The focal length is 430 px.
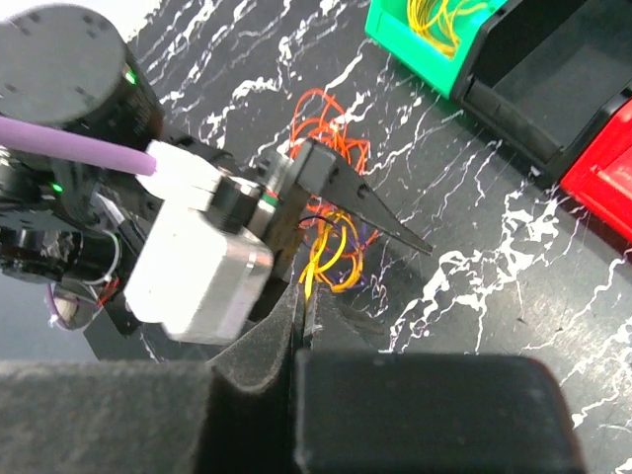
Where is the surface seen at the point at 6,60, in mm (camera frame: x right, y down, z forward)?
(-118, -68, 167)

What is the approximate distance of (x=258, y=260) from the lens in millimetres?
158

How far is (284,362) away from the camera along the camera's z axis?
0.07m

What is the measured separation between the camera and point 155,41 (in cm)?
60.5

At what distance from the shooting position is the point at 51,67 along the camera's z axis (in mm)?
167

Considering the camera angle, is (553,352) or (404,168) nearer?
(553,352)

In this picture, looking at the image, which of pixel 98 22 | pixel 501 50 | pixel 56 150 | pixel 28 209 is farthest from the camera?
pixel 501 50

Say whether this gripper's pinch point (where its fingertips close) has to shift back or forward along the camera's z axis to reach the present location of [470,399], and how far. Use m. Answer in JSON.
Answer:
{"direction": "back", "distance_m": 0.118}

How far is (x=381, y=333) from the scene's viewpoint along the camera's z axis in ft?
1.22

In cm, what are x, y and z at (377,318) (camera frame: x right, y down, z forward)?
(5.5, 7.2, 37.8)

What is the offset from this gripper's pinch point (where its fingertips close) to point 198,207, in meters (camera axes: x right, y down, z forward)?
(-0.039, -0.029, 0.005)

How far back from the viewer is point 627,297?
1.008ft

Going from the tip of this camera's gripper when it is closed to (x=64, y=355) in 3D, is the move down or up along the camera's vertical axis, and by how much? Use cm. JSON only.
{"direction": "down", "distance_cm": 12.3}

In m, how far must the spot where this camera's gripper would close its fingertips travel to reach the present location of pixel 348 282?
0.25

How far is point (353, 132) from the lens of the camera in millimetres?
439

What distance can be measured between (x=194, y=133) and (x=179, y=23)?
0.613ft

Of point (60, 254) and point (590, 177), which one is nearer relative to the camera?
point (590, 177)

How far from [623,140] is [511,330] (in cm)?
16.0

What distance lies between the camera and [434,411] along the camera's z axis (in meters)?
0.03

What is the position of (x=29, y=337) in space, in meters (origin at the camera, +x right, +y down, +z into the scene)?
(-0.363, 0.127, 0.550)

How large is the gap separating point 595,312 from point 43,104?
363 millimetres

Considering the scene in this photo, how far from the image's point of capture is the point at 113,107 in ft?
0.56

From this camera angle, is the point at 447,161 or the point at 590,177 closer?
the point at 590,177

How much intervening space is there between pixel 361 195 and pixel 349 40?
12.14 inches

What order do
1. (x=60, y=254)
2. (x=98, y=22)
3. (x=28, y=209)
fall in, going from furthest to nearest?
1. (x=60, y=254)
2. (x=28, y=209)
3. (x=98, y=22)

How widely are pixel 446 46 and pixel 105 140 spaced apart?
0.33 meters

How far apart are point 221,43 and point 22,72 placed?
16.84 inches
